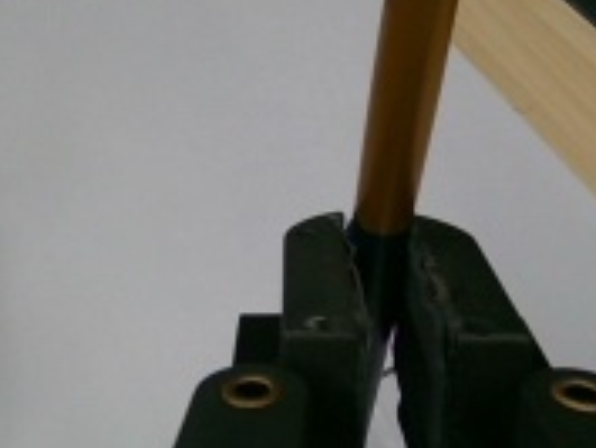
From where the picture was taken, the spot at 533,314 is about 33.8 cm away.
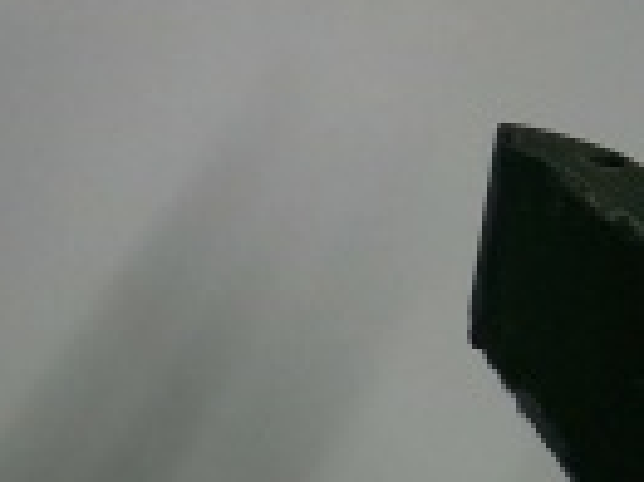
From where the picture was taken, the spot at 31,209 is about 17.3 cm away.
